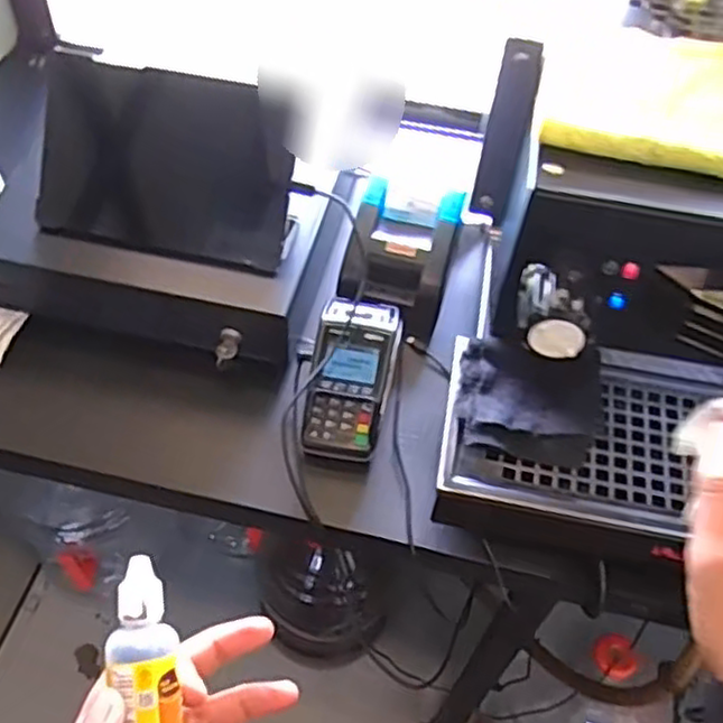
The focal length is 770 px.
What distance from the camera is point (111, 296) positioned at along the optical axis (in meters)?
0.81

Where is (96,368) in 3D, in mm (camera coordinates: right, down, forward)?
(-282, 7, 813)

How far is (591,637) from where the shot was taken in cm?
104.8

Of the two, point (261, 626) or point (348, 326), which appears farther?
point (348, 326)

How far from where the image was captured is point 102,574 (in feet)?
4.84

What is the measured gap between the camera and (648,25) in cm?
56.3

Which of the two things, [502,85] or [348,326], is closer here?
[502,85]

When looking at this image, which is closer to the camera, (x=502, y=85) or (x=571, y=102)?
(x=571, y=102)

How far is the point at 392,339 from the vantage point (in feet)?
2.45

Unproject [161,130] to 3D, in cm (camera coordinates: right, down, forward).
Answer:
(-40.2, -46.5, 155.3)

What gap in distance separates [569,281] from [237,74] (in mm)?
1105

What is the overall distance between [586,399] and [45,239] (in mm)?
555

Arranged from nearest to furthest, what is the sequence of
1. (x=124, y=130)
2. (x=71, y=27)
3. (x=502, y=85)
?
1. (x=502, y=85)
2. (x=71, y=27)
3. (x=124, y=130)

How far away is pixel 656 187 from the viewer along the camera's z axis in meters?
0.44

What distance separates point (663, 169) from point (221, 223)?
52.35 inches

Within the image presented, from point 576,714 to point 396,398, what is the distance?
669 mm

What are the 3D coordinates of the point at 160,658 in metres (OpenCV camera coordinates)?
(-0.084, 0.125, 0.317)

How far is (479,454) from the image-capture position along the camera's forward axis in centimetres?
64.1

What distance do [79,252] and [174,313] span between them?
0.11 metres

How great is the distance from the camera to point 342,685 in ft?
4.86

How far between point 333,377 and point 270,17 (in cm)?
87.0

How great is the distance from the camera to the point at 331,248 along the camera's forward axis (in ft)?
2.79

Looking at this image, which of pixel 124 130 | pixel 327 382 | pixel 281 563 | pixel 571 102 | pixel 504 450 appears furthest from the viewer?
pixel 124 130
